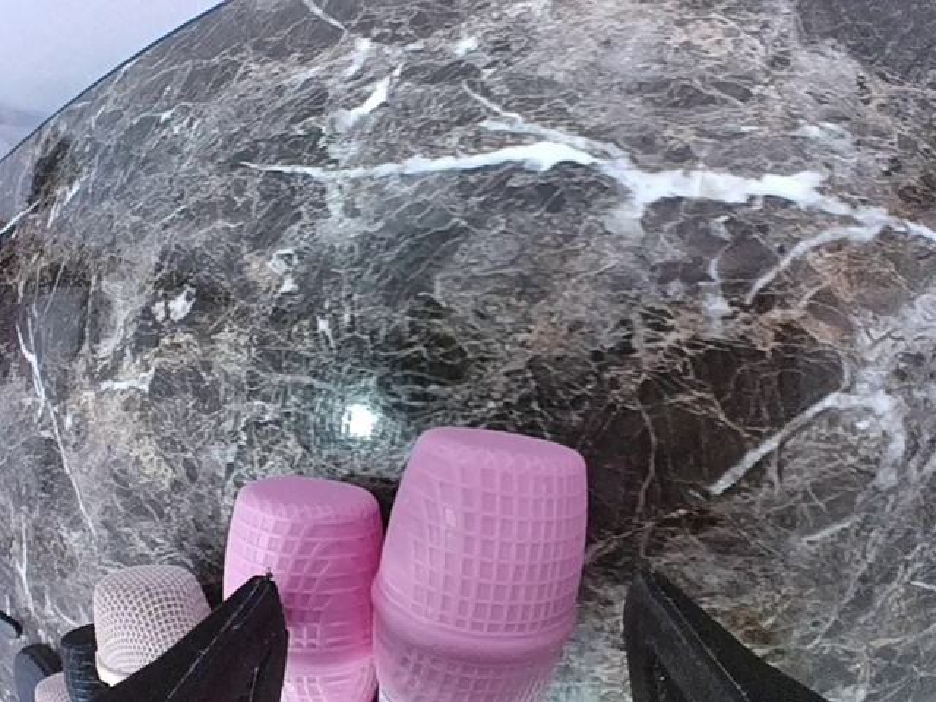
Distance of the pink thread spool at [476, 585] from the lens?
approx. 8.5 cm
